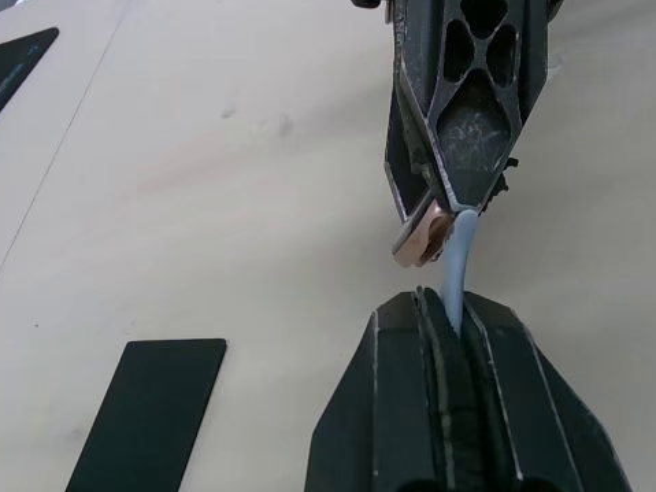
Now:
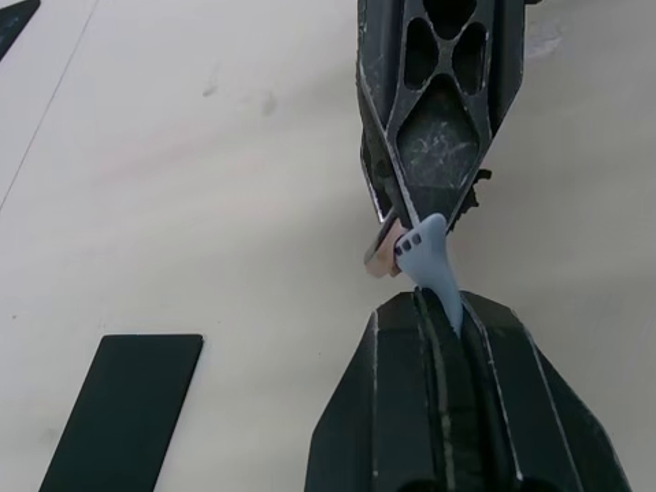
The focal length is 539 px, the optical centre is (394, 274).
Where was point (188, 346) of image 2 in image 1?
[211, 350]
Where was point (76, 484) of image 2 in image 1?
[102, 483]
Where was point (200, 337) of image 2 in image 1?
[224, 342]
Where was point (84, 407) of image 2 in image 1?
[109, 410]
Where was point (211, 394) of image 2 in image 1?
[235, 395]
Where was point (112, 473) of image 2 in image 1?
[139, 472]
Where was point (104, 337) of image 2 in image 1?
[129, 343]
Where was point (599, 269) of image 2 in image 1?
[602, 275]
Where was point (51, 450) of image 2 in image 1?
[76, 451]
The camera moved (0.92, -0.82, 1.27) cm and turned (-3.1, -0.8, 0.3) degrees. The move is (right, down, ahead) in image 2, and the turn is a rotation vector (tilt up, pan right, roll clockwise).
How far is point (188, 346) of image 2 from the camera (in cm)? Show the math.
Same point in image 1: (211, 350)
Lens distortion: small
Without the rotation = (211, 350) rotated by (3.1, 0.8, -0.3) degrees = (221, 321)
Parallax in x = 221 − 188 = 33 px
Pixels from centre = 221 − 394 = -173 px
Depth = (focal length × move right − pixels from centre × move ahead) / parallax = (539 × 0.92 − (-173) × 1.27) / 33 = (495.88 − (-219.71)) / 33 = 715.59 / 33 = 21.7 cm
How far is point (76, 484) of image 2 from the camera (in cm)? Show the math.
Same point in image 1: (102, 483)
Lens distortion: small
Without the rotation = (102, 483) rotated by (3.1, 0.8, -0.3) degrees = (118, 450)
Parallax in x = 118 − 76 = 42 px
Pixels from centre = 118 − 394 = -276 px
Depth = (focal length × move right − pixels from centre × move ahead) / parallax = (539 × 0.92 − (-276) × 1.27) / 42 = (495.88 − (-350.52)) / 42 = 846.4 / 42 = 20.2 cm
